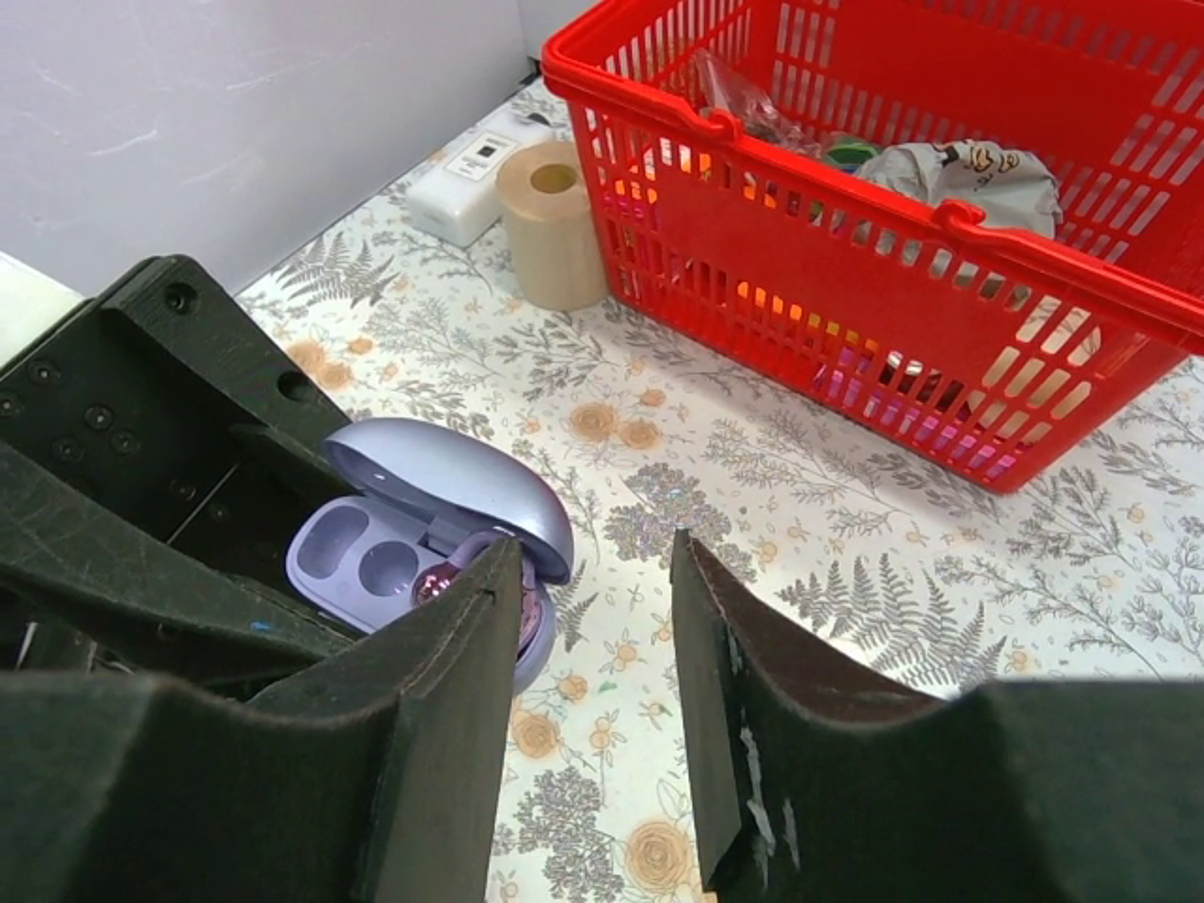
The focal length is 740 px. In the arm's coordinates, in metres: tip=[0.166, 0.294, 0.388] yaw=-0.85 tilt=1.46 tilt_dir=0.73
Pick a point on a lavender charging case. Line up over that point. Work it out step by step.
Lavender charging case: pixel (437, 488)
Where the gripper would land: (639, 819)
Gap right in the picture ≈ -0.034 m
Gap up in the picture ≈ 0.015 m
Picture right, in the arm's axes = (cos(yaw), sin(yaw)) = (cos(-0.85), sin(-0.85)) = (0.660, -0.751)
Picture up, in the arm's axes = (-sin(yaw), cos(yaw)) = (0.751, 0.660)
Move = gap right × picture right + gap up × picture up = -0.034 × (0.660, -0.751) + 0.015 × (0.751, 0.660) = (-0.011, 0.035) m
New position = tip + move = (0.166, 0.294) + (-0.011, 0.035) = (0.155, 0.329) m
Distance to move = √((-0.011)² + 0.035²) = 0.037 m
Lined up to begin with (within 0.02 m)? 0.037 ≥ 0.02, so no
